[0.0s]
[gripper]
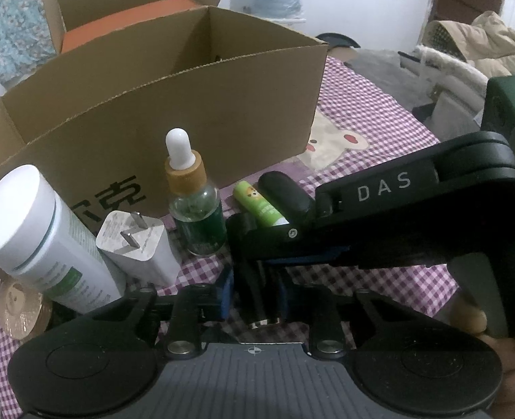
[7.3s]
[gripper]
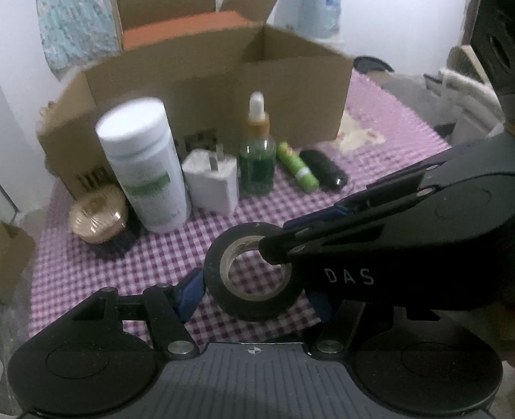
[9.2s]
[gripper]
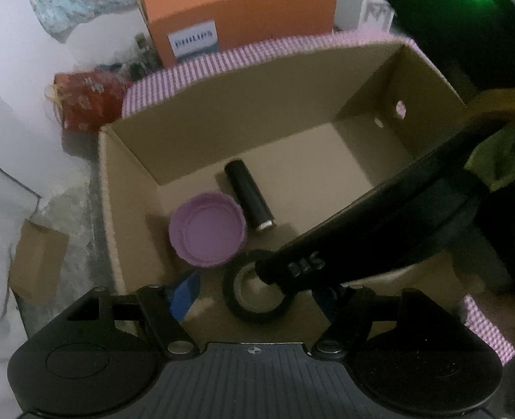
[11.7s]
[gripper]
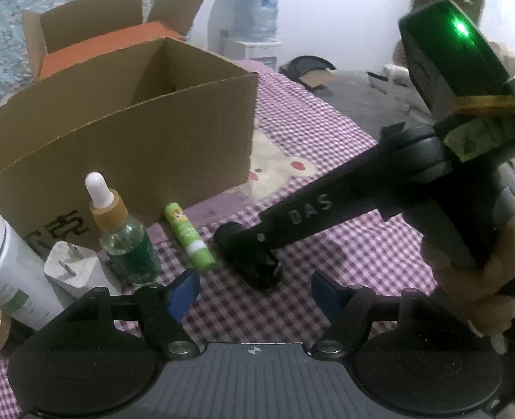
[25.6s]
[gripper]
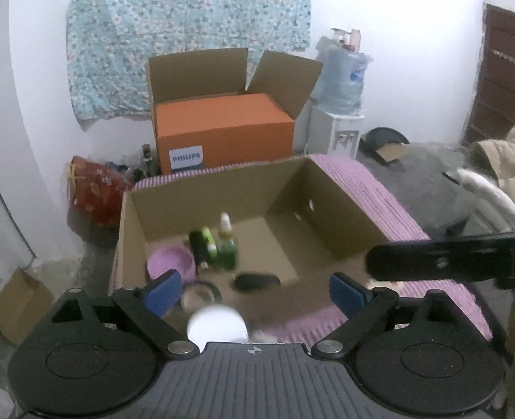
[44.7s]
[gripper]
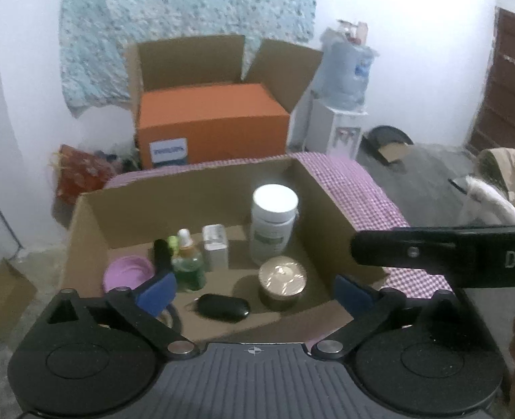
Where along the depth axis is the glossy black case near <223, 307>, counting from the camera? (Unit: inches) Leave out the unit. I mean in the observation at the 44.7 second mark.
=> 10.8
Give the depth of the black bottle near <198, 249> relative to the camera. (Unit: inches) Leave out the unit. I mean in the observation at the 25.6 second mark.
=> 14.3
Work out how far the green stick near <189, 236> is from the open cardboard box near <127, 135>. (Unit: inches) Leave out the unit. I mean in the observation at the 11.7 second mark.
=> 3.4
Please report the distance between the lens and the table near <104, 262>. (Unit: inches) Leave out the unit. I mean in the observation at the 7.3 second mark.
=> 7.4
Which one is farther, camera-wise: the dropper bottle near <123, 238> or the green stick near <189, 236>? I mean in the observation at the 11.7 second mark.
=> green stick
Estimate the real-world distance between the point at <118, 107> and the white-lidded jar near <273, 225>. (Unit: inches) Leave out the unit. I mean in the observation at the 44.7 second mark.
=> 48.0
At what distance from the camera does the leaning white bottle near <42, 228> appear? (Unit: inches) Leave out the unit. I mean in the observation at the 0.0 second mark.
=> 3.1
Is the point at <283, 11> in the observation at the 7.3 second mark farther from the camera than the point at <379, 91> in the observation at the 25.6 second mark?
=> No.
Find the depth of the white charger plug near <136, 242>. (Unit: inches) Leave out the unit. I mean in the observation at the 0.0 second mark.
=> 4.8
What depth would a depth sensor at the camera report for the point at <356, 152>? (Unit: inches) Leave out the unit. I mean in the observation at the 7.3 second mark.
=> 11.0
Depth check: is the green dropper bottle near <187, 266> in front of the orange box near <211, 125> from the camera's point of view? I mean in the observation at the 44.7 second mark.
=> Yes.
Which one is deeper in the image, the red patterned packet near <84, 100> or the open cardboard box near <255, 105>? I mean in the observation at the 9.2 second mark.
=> red patterned packet
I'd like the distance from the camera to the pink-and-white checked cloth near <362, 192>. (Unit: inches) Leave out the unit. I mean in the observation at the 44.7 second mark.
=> 18.8
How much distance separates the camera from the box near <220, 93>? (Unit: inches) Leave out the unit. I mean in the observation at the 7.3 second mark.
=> 7.5
